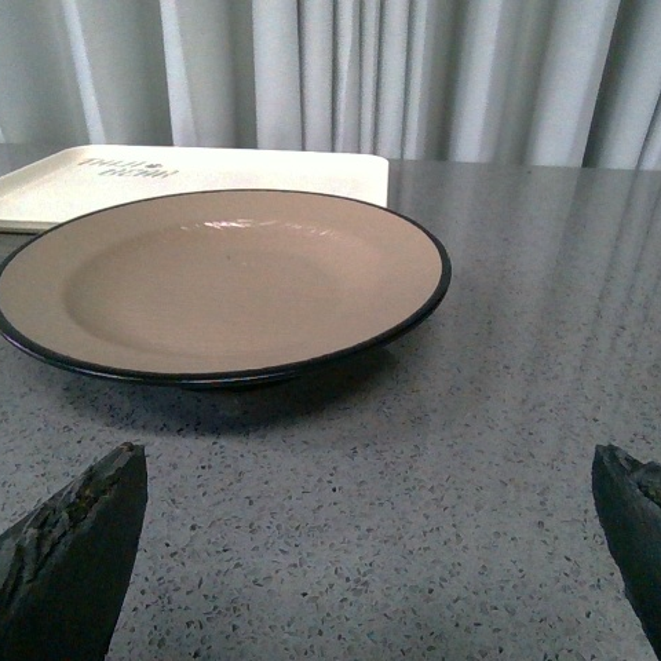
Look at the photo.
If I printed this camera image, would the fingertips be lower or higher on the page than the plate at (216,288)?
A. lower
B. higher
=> A
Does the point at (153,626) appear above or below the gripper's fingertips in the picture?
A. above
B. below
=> B
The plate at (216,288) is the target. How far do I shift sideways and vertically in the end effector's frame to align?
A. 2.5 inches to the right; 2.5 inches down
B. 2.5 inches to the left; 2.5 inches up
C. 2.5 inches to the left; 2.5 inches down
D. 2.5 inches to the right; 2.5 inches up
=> C
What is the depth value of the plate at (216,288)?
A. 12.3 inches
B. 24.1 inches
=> A
